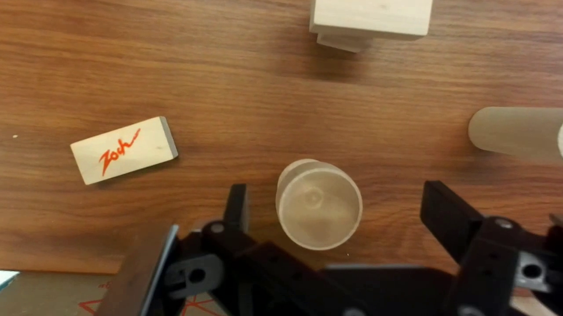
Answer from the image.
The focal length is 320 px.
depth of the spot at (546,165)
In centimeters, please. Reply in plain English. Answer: The estimated depth of the spot at (546,165) from the camera is 24cm.
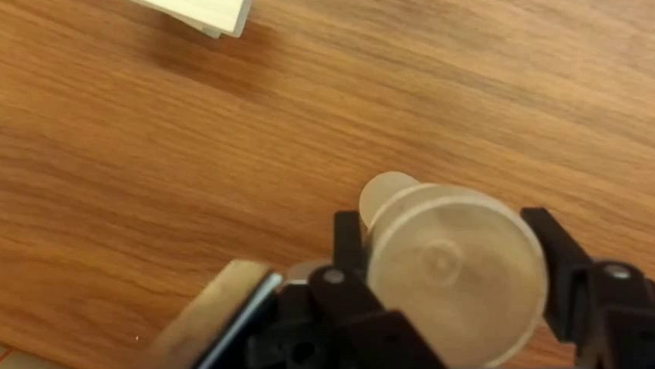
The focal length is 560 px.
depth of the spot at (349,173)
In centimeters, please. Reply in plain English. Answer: The estimated depth of the spot at (349,173) from the camera is 27cm.
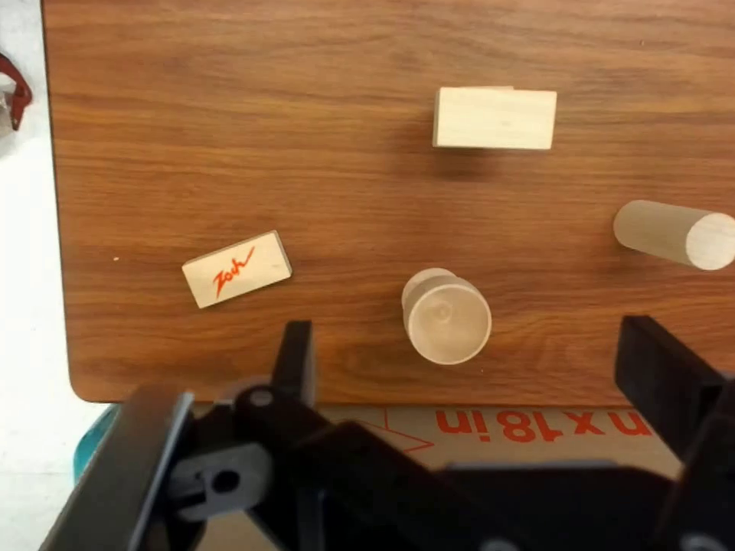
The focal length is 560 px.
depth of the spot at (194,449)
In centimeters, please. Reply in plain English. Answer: The estimated depth of the spot at (194,449) from the camera is 11cm.
